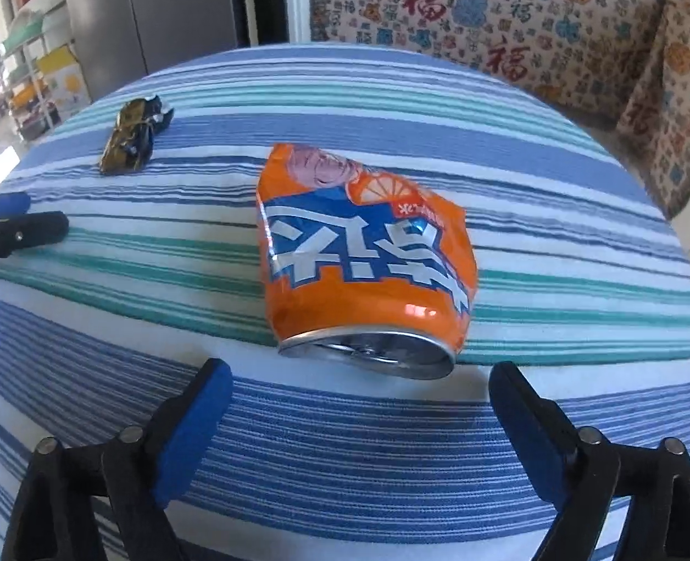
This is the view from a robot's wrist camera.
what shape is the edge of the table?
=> it's rounded.
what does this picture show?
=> a crumpled orange and blue drink can lies on a table with a striped cloth, with black and blue gripper fingers in front and a shiny dark gold item behind.
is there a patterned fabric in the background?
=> yes, there's a fabric with flowers and red characters hanging at the back.
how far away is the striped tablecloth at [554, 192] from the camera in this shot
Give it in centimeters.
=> 18.6 cm.
